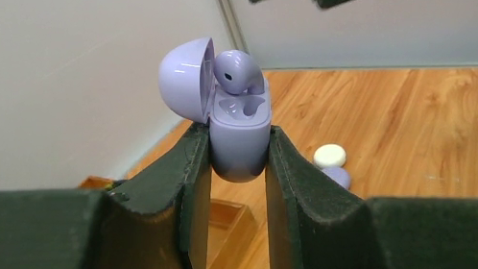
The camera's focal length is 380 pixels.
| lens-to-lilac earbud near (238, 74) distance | 13.2 cm |
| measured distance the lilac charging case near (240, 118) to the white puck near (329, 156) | 47.5 cm |
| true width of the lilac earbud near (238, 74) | 1.7 cm |
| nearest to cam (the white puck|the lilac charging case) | The lilac charging case |
